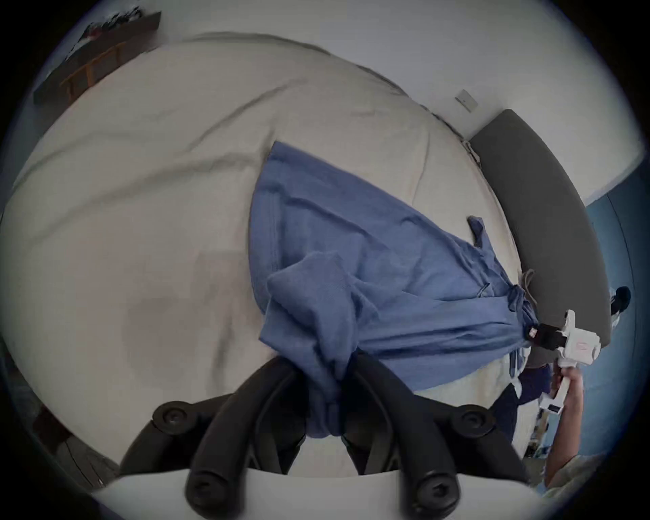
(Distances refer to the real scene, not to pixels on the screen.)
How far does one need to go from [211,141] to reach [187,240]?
140 mm

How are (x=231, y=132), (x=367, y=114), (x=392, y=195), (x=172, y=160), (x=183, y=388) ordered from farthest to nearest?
(x=367, y=114)
(x=392, y=195)
(x=231, y=132)
(x=172, y=160)
(x=183, y=388)

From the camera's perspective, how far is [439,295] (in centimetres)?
24.3

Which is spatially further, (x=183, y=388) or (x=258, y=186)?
(x=258, y=186)

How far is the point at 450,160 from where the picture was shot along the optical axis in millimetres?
548

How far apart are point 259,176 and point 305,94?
11.41 inches

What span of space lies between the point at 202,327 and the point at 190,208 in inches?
4.41

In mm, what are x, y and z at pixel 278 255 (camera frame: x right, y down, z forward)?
(-41, -5, 166)

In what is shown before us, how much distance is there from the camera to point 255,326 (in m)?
0.148

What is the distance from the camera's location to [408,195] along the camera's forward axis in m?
0.309

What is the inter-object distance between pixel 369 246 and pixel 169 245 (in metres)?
0.210

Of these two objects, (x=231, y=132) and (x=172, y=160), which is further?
(x=231, y=132)

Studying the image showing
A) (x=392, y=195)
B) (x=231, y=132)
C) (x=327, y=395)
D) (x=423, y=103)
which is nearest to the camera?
(x=327, y=395)

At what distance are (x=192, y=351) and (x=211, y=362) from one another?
18 millimetres

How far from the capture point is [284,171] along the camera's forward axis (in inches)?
8.37

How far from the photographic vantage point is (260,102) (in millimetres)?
248

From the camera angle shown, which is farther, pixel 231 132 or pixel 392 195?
pixel 392 195

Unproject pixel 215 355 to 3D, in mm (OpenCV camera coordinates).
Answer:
(-88, 76, 126)

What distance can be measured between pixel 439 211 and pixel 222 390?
447 mm

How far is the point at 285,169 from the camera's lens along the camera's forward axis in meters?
0.214

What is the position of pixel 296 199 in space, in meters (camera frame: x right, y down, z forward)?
(-0.031, -0.066, 0.202)

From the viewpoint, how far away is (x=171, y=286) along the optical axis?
12.7cm

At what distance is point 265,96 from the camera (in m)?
0.261
